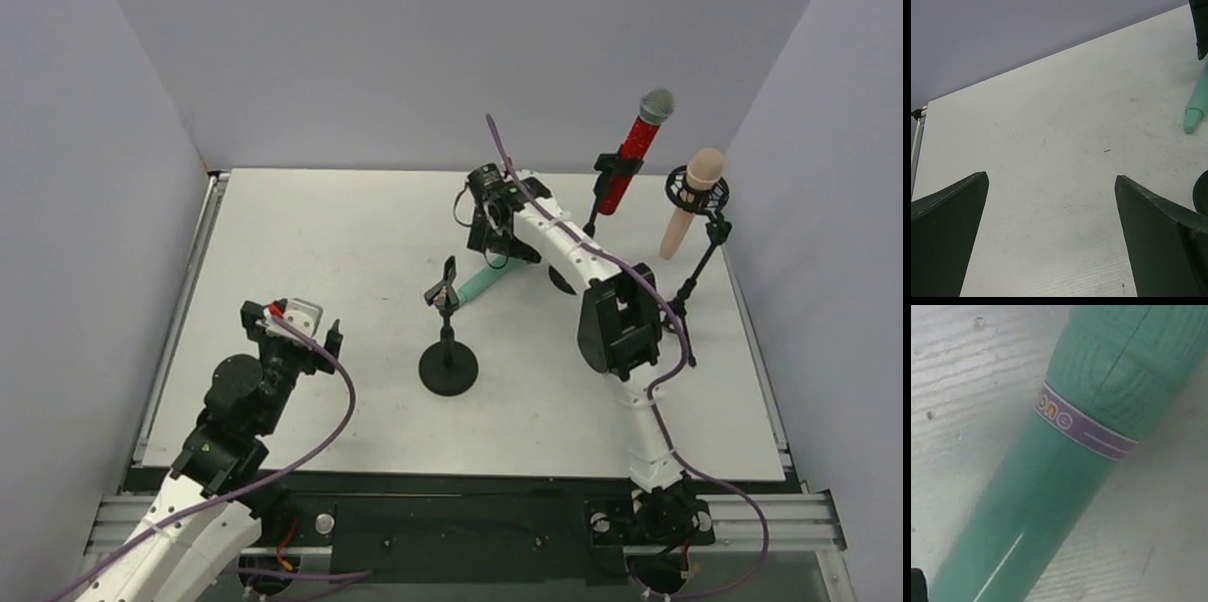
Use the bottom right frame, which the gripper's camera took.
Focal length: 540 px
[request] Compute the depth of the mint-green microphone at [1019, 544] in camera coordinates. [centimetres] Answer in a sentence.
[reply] In camera coordinates, the mint-green microphone at [1019, 544] has a depth of 18.3 centimetres.
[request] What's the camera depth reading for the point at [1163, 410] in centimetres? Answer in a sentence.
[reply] The point at [1163, 410] lies at roughly 17.5 centimetres from the camera.
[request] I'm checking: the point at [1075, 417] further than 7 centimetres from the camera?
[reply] Yes.
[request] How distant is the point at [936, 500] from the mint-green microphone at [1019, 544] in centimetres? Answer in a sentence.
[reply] The real-world distance between the mint-green microphone at [1019, 544] and the point at [936, 500] is approximately 4.8 centimetres.
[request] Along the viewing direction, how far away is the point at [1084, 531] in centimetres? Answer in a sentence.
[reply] In this image, the depth of the point at [1084, 531] is roughly 21.6 centimetres.
